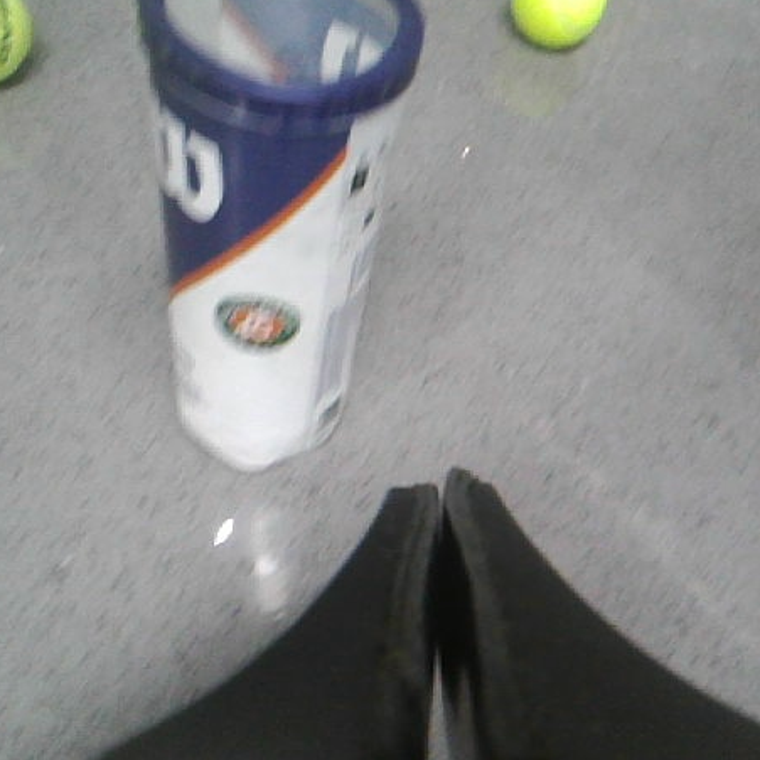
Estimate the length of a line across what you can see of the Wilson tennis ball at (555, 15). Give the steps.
Physical span ≈ 6.1 cm
Opposite edges: (513, 15), (600, 15)
Apparent span = 600 - 513 = 87 px
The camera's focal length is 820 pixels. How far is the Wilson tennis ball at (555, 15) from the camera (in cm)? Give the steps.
Depth = focal length * physical span / apparent span = 820 * 6.1 / 87 = 57.5 cm
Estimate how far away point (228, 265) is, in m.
0.254
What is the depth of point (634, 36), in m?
0.628
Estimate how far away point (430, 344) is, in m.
0.426
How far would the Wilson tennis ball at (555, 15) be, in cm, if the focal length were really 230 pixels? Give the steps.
Depth = focal length * physical span / apparent span = 230 * 6.1 / 87 = 16.1 cm
